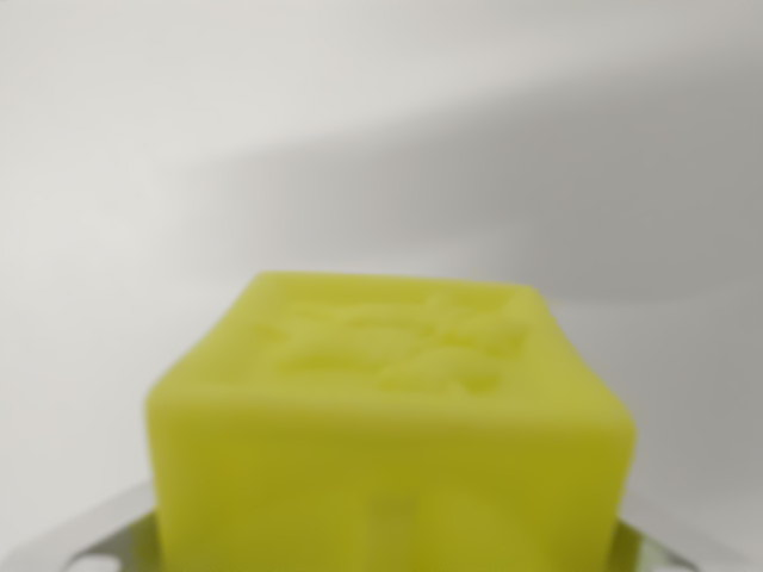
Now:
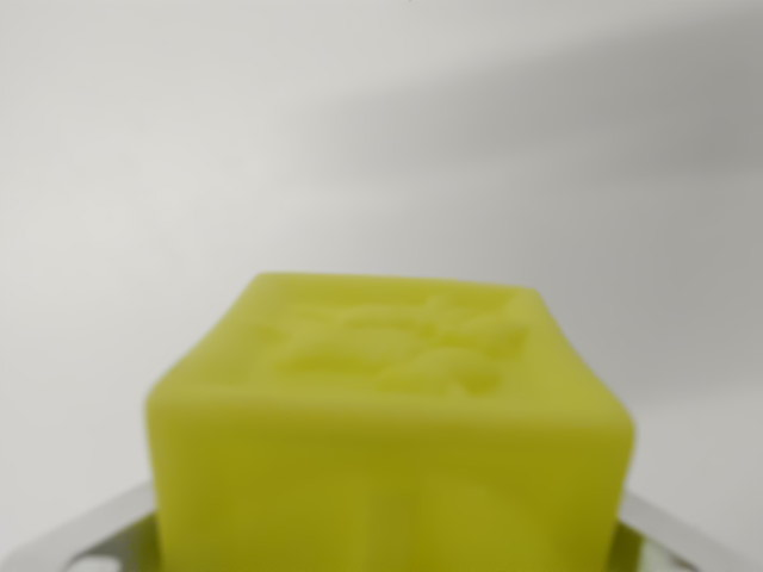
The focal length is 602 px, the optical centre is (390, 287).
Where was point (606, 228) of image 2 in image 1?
[735, 302]
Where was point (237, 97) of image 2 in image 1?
[122, 90]
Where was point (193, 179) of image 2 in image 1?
[56, 226]
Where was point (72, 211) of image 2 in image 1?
out of view
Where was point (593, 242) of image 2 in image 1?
[712, 325]
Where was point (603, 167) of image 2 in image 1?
[736, 205]
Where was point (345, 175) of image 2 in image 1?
[307, 219]
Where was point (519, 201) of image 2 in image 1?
[594, 261]
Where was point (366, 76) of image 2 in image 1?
[340, 54]
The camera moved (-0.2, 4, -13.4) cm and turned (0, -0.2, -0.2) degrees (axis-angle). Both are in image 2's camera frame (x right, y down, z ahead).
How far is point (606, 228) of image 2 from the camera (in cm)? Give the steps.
Same point in image 1: (735, 302)
Lens distortion: small
Corrected for the turn = (735, 302) rotated by (0, 0.2, 0.2) degrees = (738, 303)
Disparity in x = 738 - 606 = 132 px
Pixels from centre = 738 - 390 = 348 px
Depth = (focal length · move right - pixels from centre · move ahead) / disparity = (602 · (-0.2) - 348 · (-13.4)) / 132 = (-120.4 - (-4663.2)) / 132 = 4542.8 / 132 = 34.4 cm
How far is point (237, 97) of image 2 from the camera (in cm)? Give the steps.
Same point in image 1: (122, 90)
Lens distortion: small
Corrected for the turn = (122, 90) rotated by (0, 0.2, 0.2) degrees = (125, 89)
Disparity in x = 125 - 237 = -112 px
Pixels from centre = 125 - 390 = -265 px
Depth = (focal length · move right - pixels from centre · move ahead) / disparity = (602 · (-0.2) - (-265) · (-13.4)) / (-112) = (-120.4 - 3551) / (-112) = -3671.4 / (-112) = 32.8 cm
